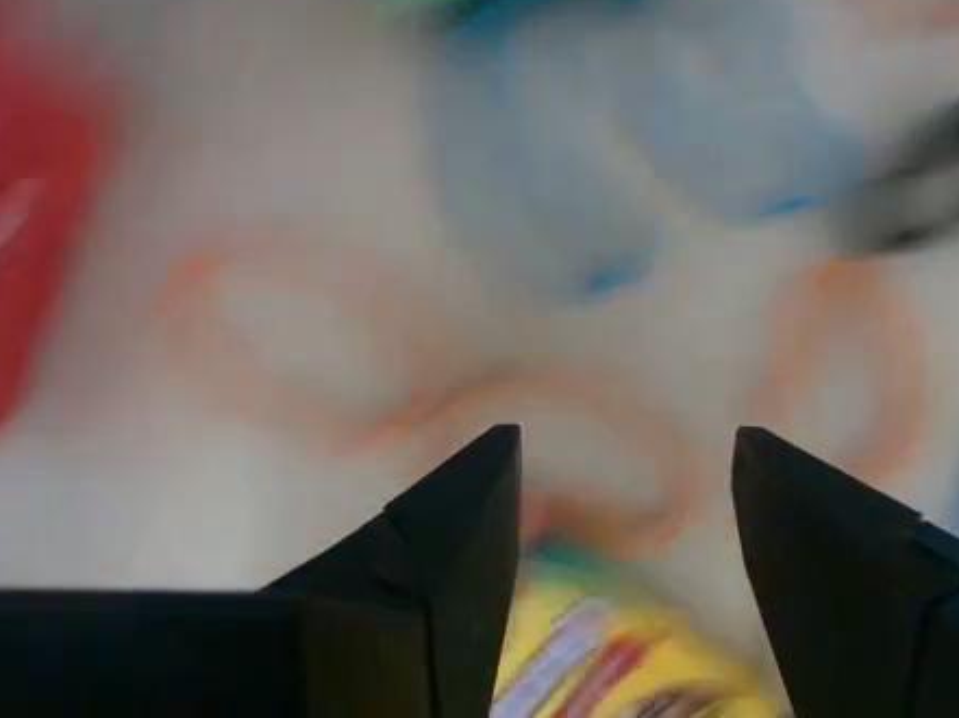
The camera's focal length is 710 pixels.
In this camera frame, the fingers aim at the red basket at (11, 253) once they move up.
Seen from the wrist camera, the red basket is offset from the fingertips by 142 mm to the left.
